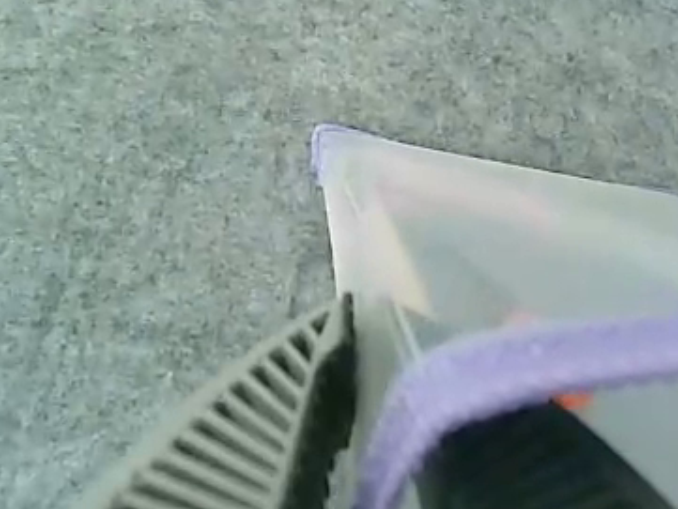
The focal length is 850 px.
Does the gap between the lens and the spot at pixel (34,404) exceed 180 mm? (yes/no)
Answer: yes
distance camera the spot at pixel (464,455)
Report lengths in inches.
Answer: 4.0 in
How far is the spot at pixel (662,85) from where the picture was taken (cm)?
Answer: 31.8 cm
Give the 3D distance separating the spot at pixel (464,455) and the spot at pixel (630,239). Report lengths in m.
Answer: 0.198 m
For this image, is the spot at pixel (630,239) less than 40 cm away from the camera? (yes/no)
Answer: yes
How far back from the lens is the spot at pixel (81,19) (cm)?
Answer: 29.6 cm
